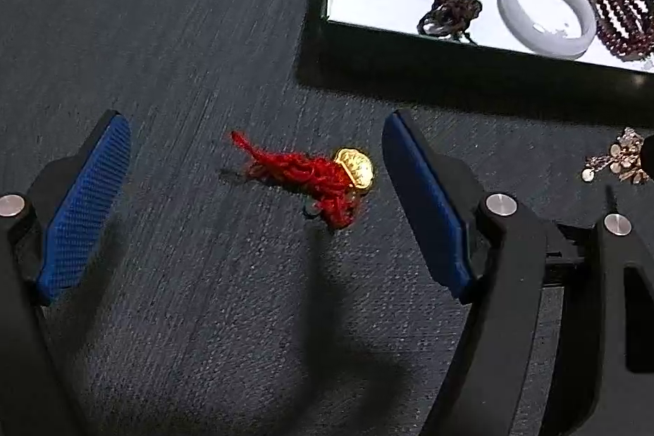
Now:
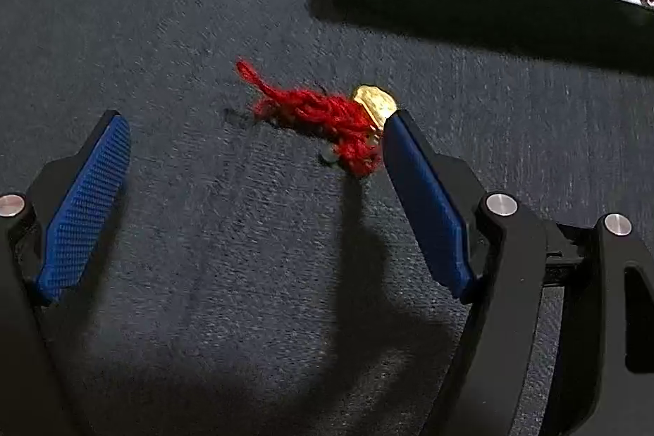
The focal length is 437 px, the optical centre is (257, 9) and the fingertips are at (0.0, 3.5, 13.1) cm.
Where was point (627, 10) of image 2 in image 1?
[594, 69]
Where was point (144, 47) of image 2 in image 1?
[144, 110]
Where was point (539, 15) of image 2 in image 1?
[509, 76]
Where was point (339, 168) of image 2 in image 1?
[321, 220]
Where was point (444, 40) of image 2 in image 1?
[419, 102]
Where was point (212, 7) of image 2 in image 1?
[206, 74]
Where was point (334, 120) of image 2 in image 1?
[316, 179]
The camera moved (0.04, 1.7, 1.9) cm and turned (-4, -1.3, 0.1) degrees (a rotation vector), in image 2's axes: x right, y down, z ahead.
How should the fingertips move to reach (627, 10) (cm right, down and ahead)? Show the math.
In image 1: (594, 69)
Lens distortion: too large to triangulate
Estimated depth: about 13.7 cm
Right of the camera: about 15.9 cm
Down from the camera: about 0.1 cm
Offset = (right, down, depth) - fingertips = (15.9, 0.1, 13.7) - (0.0, 3.5, 13.1) = (15.9, -3.4, 0.6) cm
Between the fingers? no
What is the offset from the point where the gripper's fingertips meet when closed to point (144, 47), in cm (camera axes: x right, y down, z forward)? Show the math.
In image 1: (144, 110)
Lens distortion: too large to triangulate
Estimated depth: about 17.2 cm
Right of the camera: about -4.6 cm
Down from the camera: about 1.6 cm
Offset = (right, down, depth) - fingertips = (-4.6, 1.6, 17.2) - (0.0, 3.5, 13.1) = (-4.6, -1.9, 4.1) cm
Between the fingers? no
